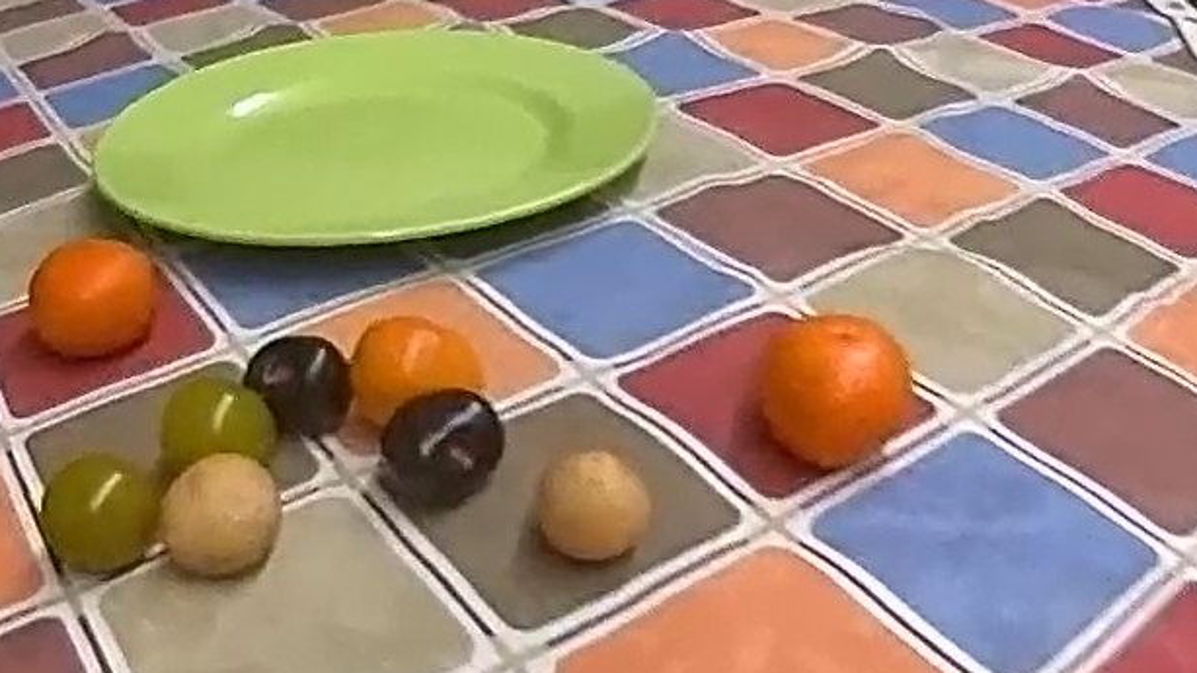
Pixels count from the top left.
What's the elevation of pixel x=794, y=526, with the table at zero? About 0.0in.
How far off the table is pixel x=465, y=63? About 0.6in.
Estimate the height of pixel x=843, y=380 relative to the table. About 1.1in.
